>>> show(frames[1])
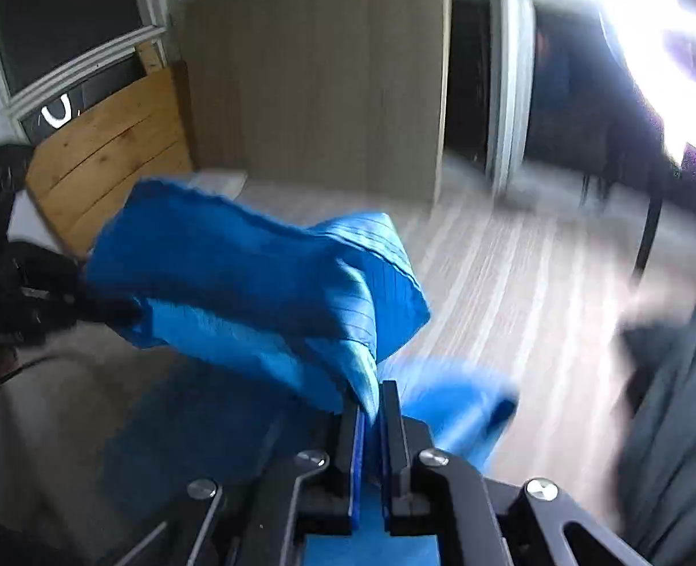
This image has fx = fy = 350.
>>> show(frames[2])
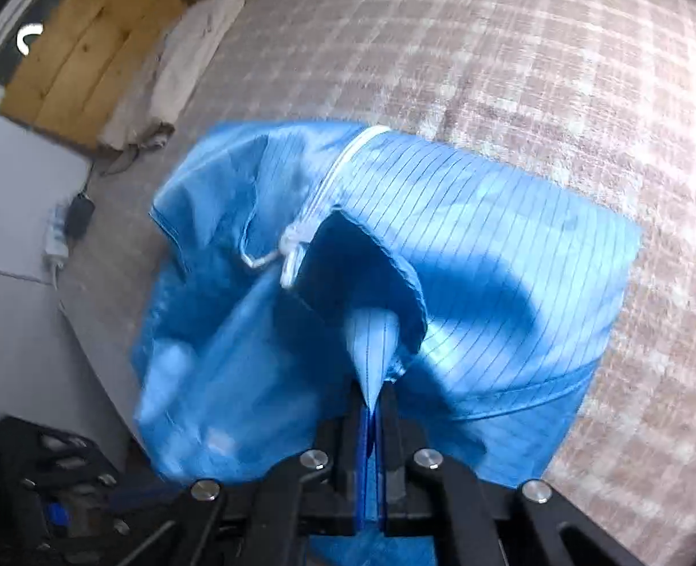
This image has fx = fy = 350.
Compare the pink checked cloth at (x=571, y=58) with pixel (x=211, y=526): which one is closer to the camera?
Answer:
Comparing the pink checked cloth at (x=571, y=58) and pixel (x=211, y=526), the smaller distance from the camera belongs to pixel (x=211, y=526).
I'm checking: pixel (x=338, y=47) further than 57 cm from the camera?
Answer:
no
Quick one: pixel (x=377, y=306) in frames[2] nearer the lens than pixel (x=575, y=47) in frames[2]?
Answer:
yes
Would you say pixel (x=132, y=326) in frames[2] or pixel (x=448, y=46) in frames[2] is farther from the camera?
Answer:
Of pixel (x=132, y=326) in frames[2] and pixel (x=448, y=46) in frames[2], the more remote from the camera is pixel (x=132, y=326) in frames[2].
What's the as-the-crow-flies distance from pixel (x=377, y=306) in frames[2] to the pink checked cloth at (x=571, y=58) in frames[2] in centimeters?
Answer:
The real-world distance between pixel (x=377, y=306) in frames[2] and the pink checked cloth at (x=571, y=58) in frames[2] is approximately 23.2 cm.
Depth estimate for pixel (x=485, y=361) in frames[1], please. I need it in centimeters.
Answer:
The z-distance from the camera to pixel (x=485, y=361) in frames[1] is 29.7 cm.
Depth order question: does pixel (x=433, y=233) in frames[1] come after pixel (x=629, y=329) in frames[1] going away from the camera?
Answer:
yes
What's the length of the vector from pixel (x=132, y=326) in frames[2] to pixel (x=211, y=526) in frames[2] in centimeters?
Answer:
The actual distance between pixel (x=132, y=326) in frames[2] and pixel (x=211, y=526) in frames[2] is close to 31.8 cm.
